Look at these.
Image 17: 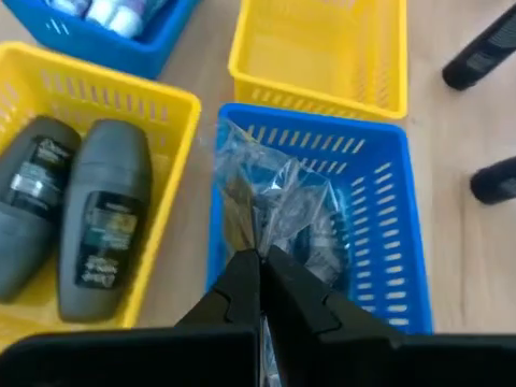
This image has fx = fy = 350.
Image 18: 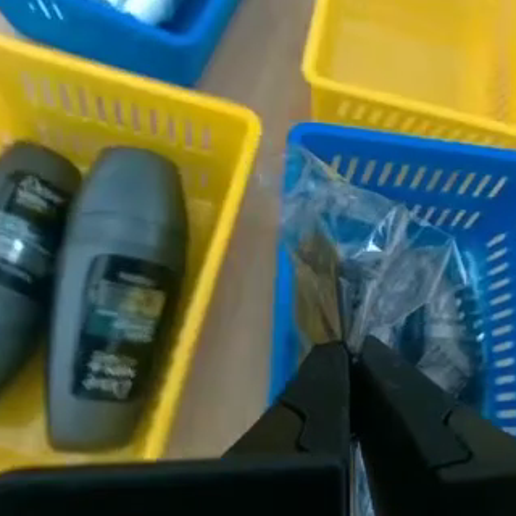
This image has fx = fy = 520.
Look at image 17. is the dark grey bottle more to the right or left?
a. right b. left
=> b
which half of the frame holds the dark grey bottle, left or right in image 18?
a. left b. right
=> a
